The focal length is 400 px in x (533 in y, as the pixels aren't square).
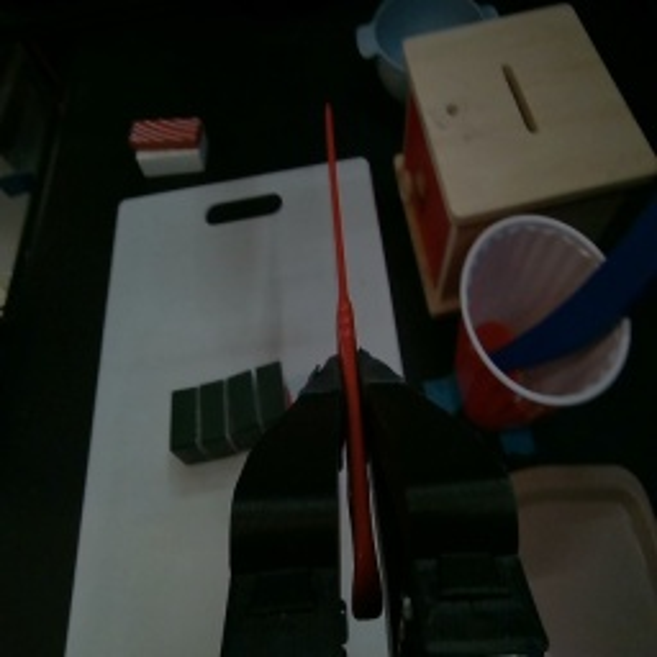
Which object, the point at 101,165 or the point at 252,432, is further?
the point at 101,165

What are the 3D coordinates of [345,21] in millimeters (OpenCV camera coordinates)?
(21, -343, 594)

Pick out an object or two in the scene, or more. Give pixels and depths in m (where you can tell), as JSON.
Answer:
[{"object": "red toy knife", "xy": [347, 327]}, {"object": "white cutting board", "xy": [183, 311], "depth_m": 0.407}, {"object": "dark green sushi roll", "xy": [237, 414], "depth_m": 0.323}]

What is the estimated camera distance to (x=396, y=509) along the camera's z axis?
0.262ft

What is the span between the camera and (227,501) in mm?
328

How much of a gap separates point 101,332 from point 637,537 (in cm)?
48.7

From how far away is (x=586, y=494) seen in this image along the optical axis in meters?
0.305

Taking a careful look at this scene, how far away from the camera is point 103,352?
39.4 centimetres

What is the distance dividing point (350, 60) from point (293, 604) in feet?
1.905

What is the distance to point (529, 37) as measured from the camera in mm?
365

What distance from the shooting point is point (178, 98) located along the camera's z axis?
55.0cm

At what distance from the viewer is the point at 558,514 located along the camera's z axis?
30.5cm

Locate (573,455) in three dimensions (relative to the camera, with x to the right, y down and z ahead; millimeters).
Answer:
(196, 76, 321)

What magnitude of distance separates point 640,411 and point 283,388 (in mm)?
298

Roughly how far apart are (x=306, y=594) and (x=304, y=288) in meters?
0.346

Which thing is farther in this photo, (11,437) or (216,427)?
(11,437)

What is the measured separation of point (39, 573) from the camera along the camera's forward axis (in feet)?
1.036

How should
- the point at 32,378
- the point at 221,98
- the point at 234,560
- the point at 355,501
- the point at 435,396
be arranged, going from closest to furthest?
the point at 234,560 → the point at 355,501 → the point at 435,396 → the point at 32,378 → the point at 221,98
